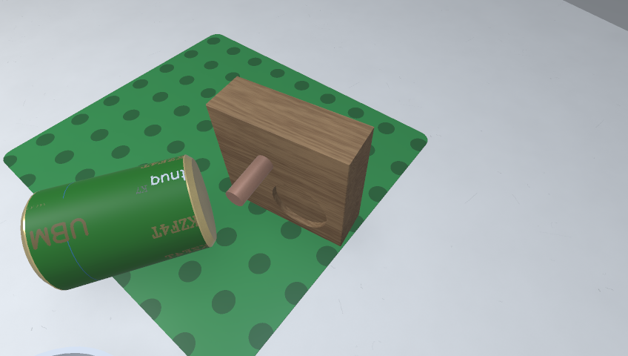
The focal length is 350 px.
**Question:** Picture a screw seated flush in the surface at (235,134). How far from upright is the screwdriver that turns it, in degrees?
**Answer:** 90 deg.

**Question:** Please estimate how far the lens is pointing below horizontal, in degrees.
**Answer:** 53 deg.

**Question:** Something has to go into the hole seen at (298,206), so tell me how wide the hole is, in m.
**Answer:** 0.049 m.

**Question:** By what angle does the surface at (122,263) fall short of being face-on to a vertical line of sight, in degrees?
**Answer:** 86 deg.

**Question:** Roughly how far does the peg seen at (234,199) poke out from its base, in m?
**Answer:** 0.036 m.

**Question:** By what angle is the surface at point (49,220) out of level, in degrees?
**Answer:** 18 deg.

